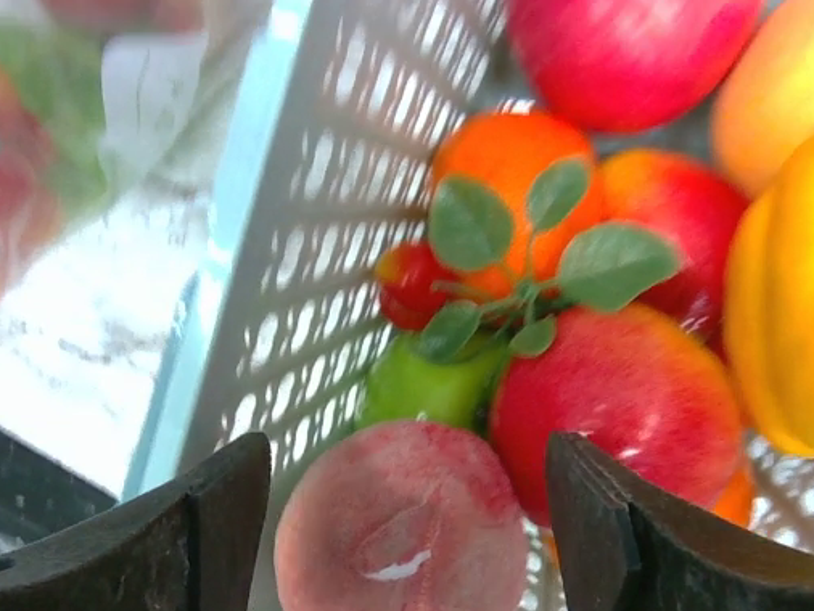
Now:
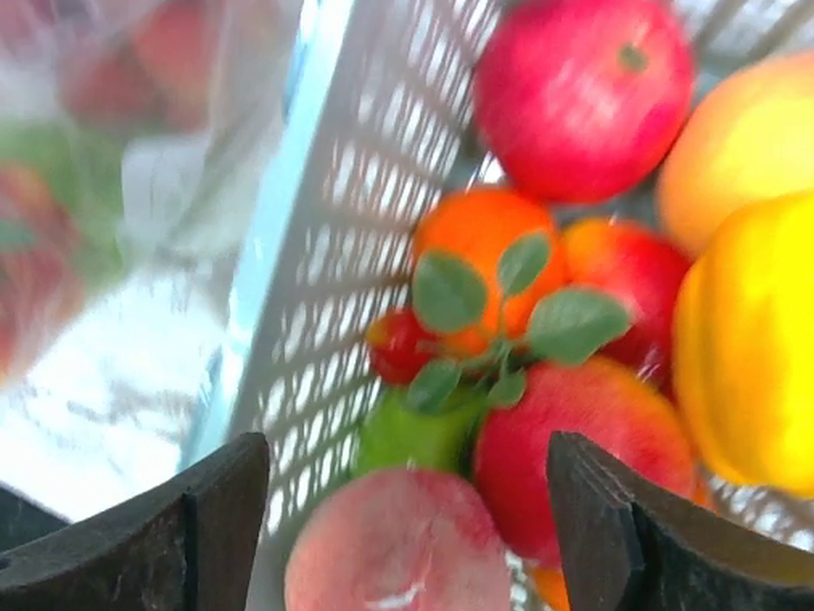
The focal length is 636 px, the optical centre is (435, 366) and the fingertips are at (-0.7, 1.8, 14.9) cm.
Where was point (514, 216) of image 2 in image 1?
[547, 139]
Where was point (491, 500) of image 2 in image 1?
[509, 461]
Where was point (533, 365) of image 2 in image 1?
[563, 311]
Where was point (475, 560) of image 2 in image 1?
[489, 529]
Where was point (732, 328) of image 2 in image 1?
[802, 275]
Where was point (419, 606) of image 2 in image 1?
[423, 578]
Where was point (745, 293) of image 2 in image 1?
out of view
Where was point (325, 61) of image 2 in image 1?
out of view
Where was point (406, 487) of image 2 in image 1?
[413, 445]
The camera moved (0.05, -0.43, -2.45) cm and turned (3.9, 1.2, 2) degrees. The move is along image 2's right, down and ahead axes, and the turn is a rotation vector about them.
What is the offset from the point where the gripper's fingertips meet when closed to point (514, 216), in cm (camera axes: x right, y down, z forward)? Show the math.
Match in image 1: (547, 139)
Lens distortion: small
With the camera's turn undone = (547, 139) rotated by (-3.9, -1.2, -2) degrees = (524, 184)
Parallax in y = 184 - 216 = -32 px
Pixels from centre = 184 - 366 = -182 px
Depth = (focal length · move down - pixels from centre · move ahead) / parallax = (636 · (-0.43) - (-182) · (-2.45)) / (-32) = (-273.48 - 445.9) / (-32) = -719.38 / (-32) = 22.5 cm
Right of the camera = (x - centre x) · depth / focal length = (514 - 435) · 22.5 / 636 = 2.8 cm
Down from the camera = (y - centre y) · depth / focal length = (216 - 366) · 22.5 / 636 = -5.3 cm
Offset = (right, down, depth) - fingertips = (2.8, -5.3, 22.5) - (-0.7, 1.8, 14.9) = (3.5, -7.1, 7.6) cm
Would closing now pinch that exact spot? no
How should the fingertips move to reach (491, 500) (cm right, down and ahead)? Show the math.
Match in image 1: (509, 461)
Lens distortion: small
With the camera's turn undone = (509, 461) rotated by (-3.9, -1.2, -2) degrees = (500, 503)
Parallax in x = 500 - 491 = 9 px, too small to triangulate
Estimated depth ≈ 20.3 cm
Right of the camera = (x - centre x) · depth / focal length = (491 - 435) · 20.3 / 636 = 1.8 cm
Down from the camera = (y - centre y) · depth / focal length = (500 - 366) · 20.3 / 636 = 4.3 cm
Offset = (right, down, depth) - fingertips = (1.8, 4.3, 20.3) - (-0.7, 1.8, 14.9) = (2.5, 2.5, 5.4) cm
Would closing now pinch that exact spot? no
